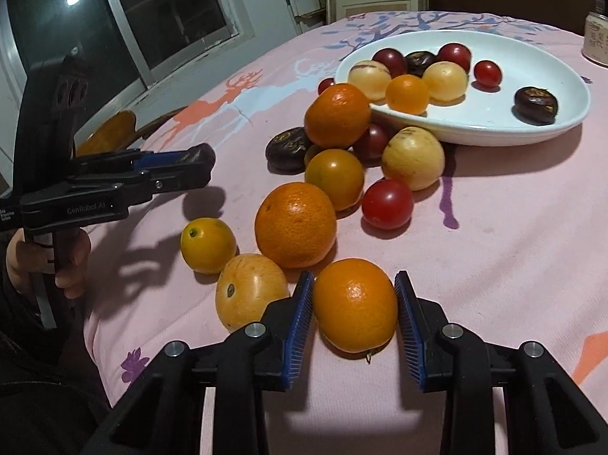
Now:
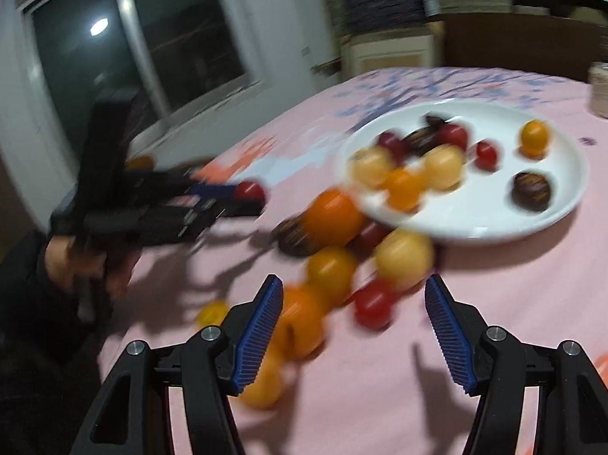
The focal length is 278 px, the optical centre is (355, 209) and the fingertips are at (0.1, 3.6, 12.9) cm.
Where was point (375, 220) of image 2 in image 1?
[381, 121]
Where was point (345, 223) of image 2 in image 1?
[352, 120]
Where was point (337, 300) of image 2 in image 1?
[343, 204]
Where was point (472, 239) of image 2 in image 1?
[485, 137]
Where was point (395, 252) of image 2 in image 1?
[411, 145]
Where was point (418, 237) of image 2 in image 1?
[432, 133]
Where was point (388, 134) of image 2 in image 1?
[389, 49]
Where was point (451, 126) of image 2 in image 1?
[452, 46]
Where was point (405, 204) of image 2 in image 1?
[411, 109]
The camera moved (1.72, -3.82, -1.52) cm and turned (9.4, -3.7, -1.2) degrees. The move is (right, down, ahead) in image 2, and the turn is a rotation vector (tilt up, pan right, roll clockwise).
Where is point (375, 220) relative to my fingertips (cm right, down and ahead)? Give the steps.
Same point in image 1: (381, 121)
Lens distortion: small
With the camera's turn undone = (381, 121) rotated by (-9.4, 3.7, 1.2) degrees = (399, 169)
Parallax in y = 169 - 220 = -51 px
Pixels from centre = 169 - 209 = -40 px
Depth = (focal length × move down - pixels from centre × move ahead) / parallax = (278 × (-3.82) - (-40) × (-1.52)) / (-51) = (-1061.96 - 60.8) / (-51) = -1122.76 / (-51) = 22.0 cm
Right of the camera = (x - centre x) × depth / focal length = (375 - 355) × 22.0 / 278 = 1.6 cm
Down from the camera = (y - centre y) × depth / focal length = (220 - 209) × 22.0 / 278 = 0.9 cm
From the fingertips = (right, down, depth) - fingertips = (1.6, 0.9, 22.0) - (0.1, 3.6, 12.9) = (1.5, -2.7, 9.1) cm
Between the fingers? no
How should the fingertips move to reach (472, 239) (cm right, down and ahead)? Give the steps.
Same point in image 1: (485, 137)
Lens distortion: too large to triangulate
Estimated depth ≈ 16.5 cm
Right of the camera ≈ 7.4 cm
Down from the camera ≈ 1.9 cm
From the fingertips = (right, down, depth) - fingertips = (7.4, 1.9, 16.5) - (0.1, 3.6, 12.9) = (7.3, -1.7, 3.6) cm
Between the fingers? no
